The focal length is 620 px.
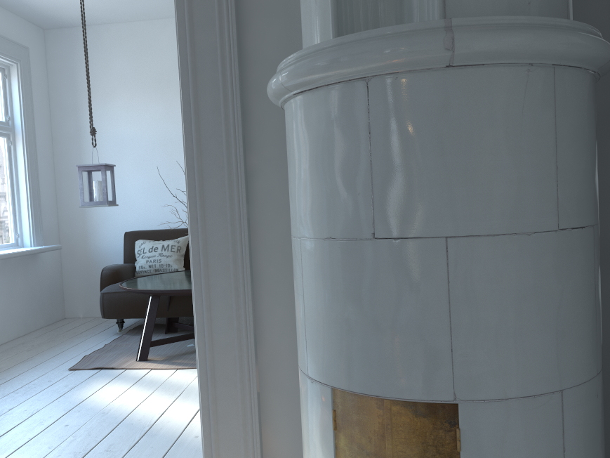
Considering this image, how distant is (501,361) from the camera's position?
119cm

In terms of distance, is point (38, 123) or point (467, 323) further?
point (38, 123)

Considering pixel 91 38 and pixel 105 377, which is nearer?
pixel 105 377

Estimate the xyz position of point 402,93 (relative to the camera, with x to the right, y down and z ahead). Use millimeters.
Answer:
(184, -254, 1182)

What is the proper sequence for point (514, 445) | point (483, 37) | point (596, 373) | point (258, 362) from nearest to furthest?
point (483, 37) → point (514, 445) → point (596, 373) → point (258, 362)

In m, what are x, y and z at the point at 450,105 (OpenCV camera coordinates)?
(0.27, -0.23, 1.16)

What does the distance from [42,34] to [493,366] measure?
5.94 m

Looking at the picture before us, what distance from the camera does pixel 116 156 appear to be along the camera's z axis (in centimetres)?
596

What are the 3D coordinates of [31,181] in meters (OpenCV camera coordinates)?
(-2.43, -0.42, 5.47)

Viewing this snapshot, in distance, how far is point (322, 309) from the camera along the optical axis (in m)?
1.33

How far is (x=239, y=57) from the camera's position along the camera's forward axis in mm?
1799

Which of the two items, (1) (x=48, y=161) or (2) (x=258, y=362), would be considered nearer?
(2) (x=258, y=362)

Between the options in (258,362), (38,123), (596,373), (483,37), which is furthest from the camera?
(38,123)

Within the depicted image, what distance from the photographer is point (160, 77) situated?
5881 millimetres

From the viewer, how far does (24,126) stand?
213 inches

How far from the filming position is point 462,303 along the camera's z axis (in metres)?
1.18

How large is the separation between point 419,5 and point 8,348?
4.57 meters

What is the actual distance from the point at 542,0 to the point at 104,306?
449cm

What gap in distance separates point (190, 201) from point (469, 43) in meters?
0.97

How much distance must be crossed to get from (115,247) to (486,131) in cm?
532

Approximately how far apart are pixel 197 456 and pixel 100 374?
160 cm

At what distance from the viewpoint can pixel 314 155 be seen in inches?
51.9

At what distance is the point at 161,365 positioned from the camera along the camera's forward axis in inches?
159
